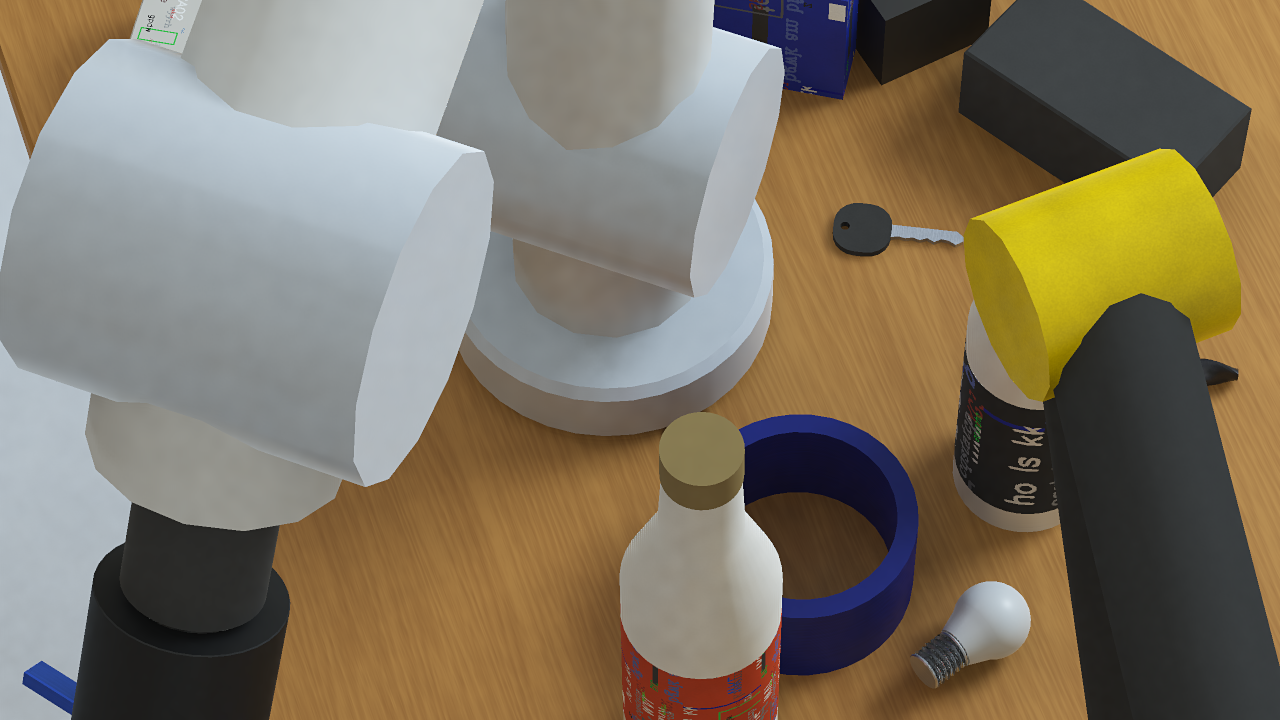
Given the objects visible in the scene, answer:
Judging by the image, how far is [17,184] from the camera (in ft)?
8.922

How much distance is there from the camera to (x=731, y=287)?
1770 millimetres

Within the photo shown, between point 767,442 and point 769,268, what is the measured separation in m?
0.091

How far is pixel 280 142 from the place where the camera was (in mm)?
1231

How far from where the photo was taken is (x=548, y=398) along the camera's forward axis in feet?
5.751

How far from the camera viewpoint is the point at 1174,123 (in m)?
1.798

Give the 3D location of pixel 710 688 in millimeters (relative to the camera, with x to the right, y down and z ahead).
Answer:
(26, 121, 1592)

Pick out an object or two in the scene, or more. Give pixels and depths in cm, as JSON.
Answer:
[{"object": "bottle", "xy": [701, 588], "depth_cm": 154.7}, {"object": "block", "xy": [1095, 95], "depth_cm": 180.6}]

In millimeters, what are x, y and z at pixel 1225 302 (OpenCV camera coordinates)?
(180, -18, 1328)

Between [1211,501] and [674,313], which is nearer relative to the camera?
[1211,501]

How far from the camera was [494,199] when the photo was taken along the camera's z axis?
167.6 centimetres

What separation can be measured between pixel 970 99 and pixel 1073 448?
0.546 metres

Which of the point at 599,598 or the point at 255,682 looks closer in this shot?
the point at 255,682

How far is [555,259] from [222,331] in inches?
19.91

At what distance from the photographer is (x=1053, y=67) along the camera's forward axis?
1813 mm

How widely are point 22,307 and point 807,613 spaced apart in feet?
1.672

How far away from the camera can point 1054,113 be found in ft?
5.916

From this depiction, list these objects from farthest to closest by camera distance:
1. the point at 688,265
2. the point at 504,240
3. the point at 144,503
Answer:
1. the point at 504,240
2. the point at 688,265
3. the point at 144,503
